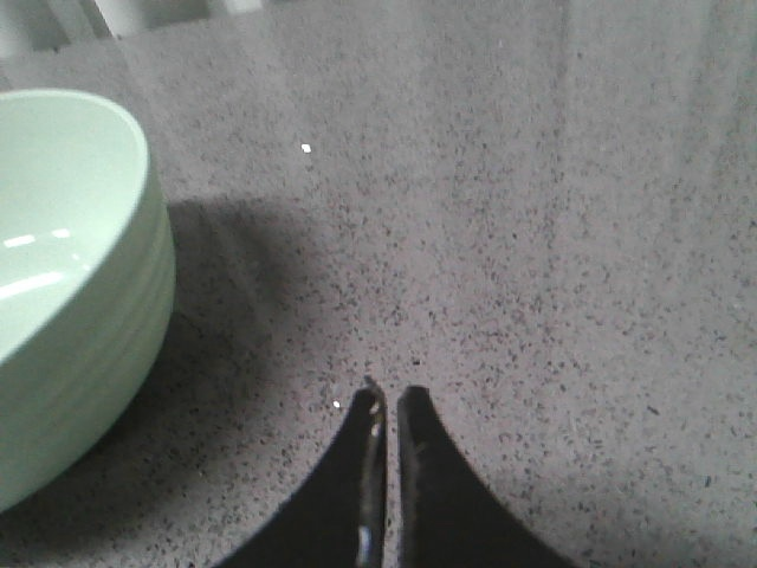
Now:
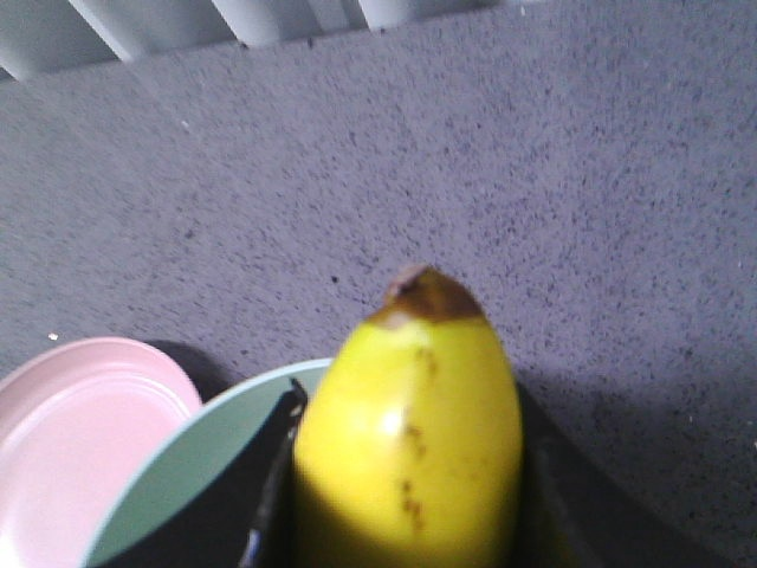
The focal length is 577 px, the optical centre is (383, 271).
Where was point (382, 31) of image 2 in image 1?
[121, 35]
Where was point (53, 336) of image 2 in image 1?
out of view
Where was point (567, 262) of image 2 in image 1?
[235, 136]
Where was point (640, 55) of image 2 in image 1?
[308, 28]
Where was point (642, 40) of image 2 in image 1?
[310, 22]
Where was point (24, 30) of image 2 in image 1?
out of view
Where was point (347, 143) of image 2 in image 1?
hidden
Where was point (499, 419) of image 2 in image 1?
moved
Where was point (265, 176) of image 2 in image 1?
out of view
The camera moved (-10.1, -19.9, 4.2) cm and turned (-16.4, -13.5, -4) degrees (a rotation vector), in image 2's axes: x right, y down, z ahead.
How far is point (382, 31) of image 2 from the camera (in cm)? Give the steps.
In image 1: (121, 35)
Lens distortion: small
With the camera's turn undone = (121, 35) rotated by (16.4, 13.5, 4) degrees = (265, -176)
Shift in y = -176 - 31 = -207 px
Pixels from centre = -176 - 271 = -447 px
Depth = (focal length * move down - pixels from centre * move ahead) / shift = (577 * (-19.9) - (-447) * 4.2) / (-207) = (-11482.3 - (-1877.4)) / (-207) = -9604.9 / (-207) = 46.4 cm
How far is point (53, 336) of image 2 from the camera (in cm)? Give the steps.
In image 1: out of view, so can't triangulate
Depth ~ 41.6 cm
